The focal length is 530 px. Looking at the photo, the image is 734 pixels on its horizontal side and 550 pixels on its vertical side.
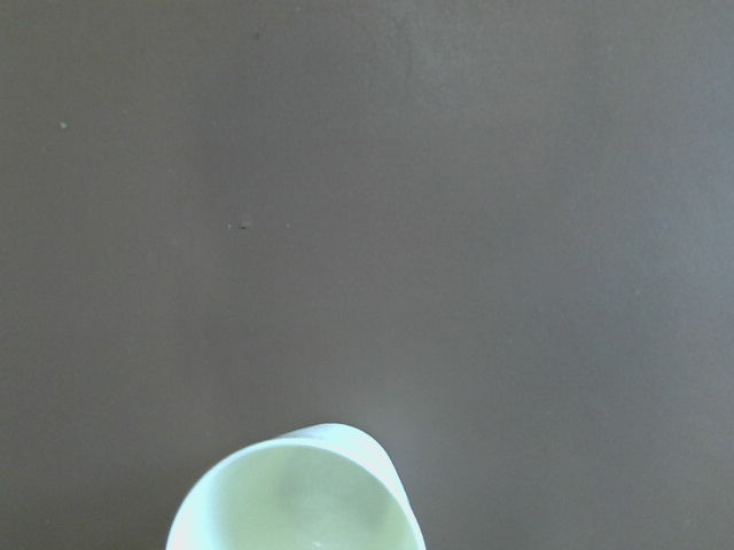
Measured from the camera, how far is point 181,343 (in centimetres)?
24.8

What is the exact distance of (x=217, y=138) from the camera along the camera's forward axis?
0.838 ft

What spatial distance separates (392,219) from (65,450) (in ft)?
0.614

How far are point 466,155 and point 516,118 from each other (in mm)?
29

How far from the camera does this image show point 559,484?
230 mm

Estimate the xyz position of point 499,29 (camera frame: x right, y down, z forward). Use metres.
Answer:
(0.062, -0.115, 0.250)

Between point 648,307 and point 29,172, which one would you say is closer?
point 648,307

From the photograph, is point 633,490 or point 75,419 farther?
point 75,419

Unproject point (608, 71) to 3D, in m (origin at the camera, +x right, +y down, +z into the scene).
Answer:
(0.111, -0.093, 0.245)

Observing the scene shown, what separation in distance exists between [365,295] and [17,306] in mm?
168

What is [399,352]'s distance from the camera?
0.787 feet

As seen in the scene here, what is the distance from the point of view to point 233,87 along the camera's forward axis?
0.257 m

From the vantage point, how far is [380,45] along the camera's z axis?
25.3 centimetres

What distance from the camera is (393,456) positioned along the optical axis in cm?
23.6

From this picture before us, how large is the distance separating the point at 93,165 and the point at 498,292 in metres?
0.203

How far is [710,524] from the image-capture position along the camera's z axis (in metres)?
0.224

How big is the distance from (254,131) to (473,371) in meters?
0.152

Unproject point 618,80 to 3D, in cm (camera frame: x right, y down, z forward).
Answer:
(11.5, -8.9, 24.4)

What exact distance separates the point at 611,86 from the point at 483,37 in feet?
0.208

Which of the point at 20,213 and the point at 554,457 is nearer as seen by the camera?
the point at 554,457

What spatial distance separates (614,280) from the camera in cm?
23.6
